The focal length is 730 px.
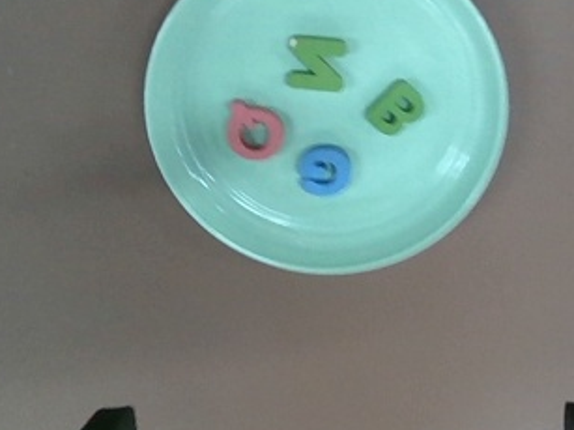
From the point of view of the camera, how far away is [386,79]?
40.7cm

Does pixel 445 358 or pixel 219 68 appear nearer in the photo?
pixel 219 68

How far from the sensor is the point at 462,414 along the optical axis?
20.31 inches

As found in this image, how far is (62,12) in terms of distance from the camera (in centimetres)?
41.1

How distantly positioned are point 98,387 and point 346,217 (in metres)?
0.216

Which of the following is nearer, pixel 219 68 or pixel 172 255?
pixel 219 68

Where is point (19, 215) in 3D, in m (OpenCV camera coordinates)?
(-0.160, -0.001, 0.471)

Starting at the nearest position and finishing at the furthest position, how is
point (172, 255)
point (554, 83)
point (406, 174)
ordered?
point (554, 83) < point (406, 174) < point (172, 255)

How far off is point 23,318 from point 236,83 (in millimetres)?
219

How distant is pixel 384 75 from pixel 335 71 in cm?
2.8

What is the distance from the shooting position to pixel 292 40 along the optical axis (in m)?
0.397

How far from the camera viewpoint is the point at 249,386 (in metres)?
0.517

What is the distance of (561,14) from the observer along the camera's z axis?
15.09 inches

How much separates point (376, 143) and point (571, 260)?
0.153m

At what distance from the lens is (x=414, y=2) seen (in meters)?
0.385

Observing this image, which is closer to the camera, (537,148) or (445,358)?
(537,148)

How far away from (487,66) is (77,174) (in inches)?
9.85

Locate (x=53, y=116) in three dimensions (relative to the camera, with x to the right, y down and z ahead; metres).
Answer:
(-0.133, -0.058, 0.439)

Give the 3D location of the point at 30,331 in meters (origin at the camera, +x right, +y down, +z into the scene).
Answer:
(-0.165, 0.075, 0.511)

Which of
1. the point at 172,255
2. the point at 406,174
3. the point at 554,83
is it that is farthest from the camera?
the point at 172,255

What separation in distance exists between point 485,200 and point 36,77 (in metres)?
0.273

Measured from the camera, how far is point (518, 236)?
0.449 m

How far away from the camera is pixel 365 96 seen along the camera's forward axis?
41.3 centimetres
